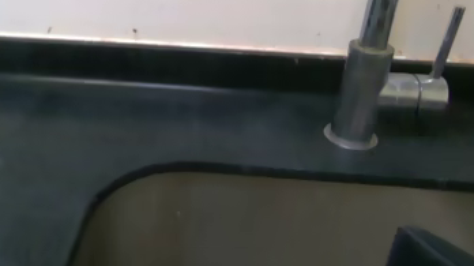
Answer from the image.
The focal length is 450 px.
Question: Tell me which way, left or right, the TCP should go for the faucet.
Answer: Right.

Question: How far must I push the gripper forward so the fingertips line up with the faucet?
Answer: 10.4 inches or so.

